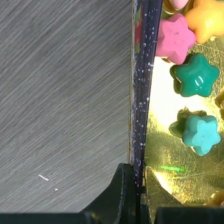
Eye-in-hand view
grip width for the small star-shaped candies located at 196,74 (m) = 0.023
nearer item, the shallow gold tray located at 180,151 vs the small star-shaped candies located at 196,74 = small star-shaped candies
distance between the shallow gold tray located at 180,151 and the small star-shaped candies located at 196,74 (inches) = 2.1
